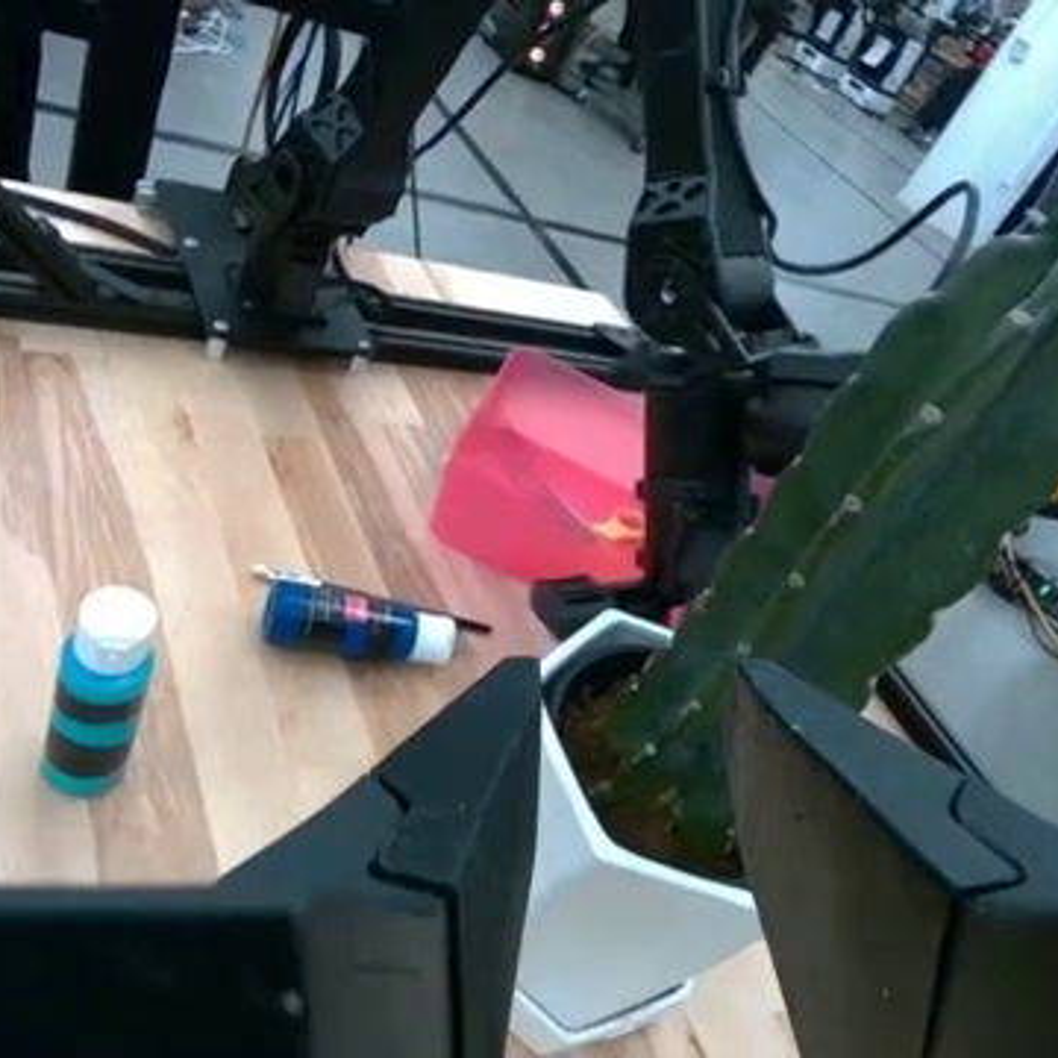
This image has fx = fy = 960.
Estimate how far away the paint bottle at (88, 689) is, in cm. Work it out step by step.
Actual size ≈ 3.1 cm
Endpoints: (58, 684), (142, 699)
Size in pixels = √((142 - 58)² + (699 - 684)²) = 85 px
Depth = focal length · actual size / size in pixels = 960 · 3.1 / 85 = 35.0 cm
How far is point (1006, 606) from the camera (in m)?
2.954
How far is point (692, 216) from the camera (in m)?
0.465
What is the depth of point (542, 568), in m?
0.618
